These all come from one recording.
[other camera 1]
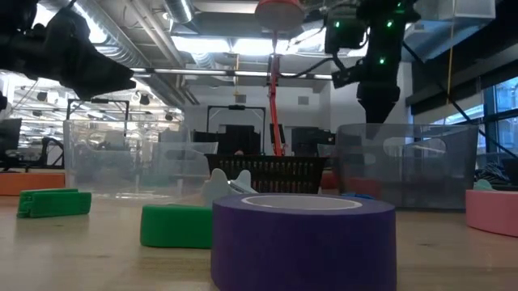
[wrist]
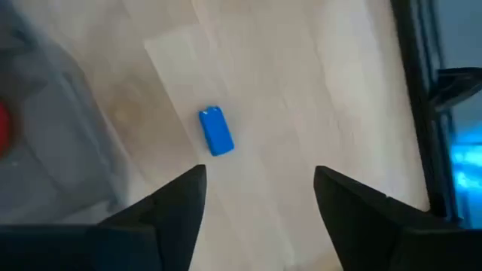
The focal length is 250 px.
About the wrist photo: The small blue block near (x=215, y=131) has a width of 2.1 cm.
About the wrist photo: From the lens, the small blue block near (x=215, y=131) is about 19.6 cm away.
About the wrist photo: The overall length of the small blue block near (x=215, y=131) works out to 4.0 cm.
